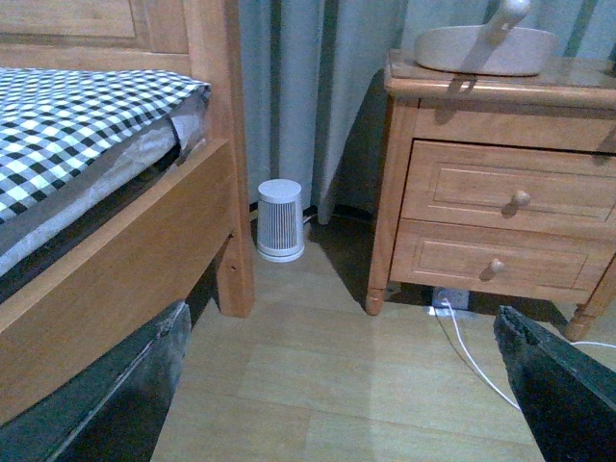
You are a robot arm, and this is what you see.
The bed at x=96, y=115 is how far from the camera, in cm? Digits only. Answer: 35.6
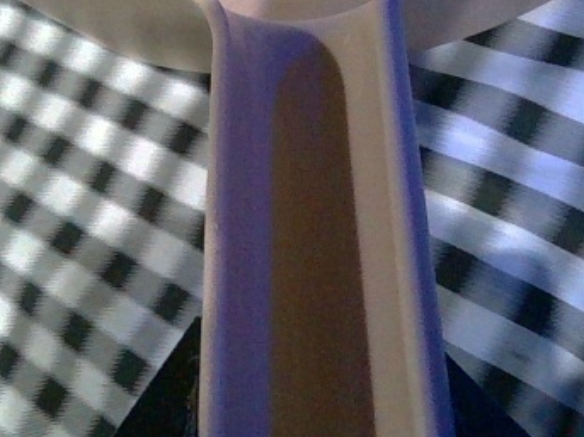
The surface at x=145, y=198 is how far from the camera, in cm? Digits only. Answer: 19.2
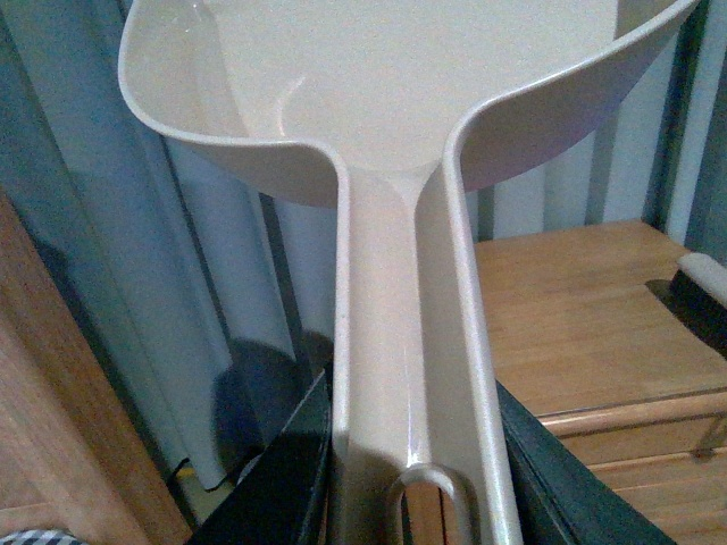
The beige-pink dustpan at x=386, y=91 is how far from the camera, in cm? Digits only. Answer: 19.6
